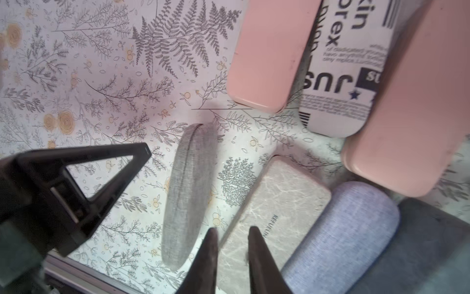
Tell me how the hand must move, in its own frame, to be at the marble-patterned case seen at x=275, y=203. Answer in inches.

right by 1.7 / down by 1.7 / forward by 2.8

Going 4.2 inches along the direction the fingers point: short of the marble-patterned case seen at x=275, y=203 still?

no

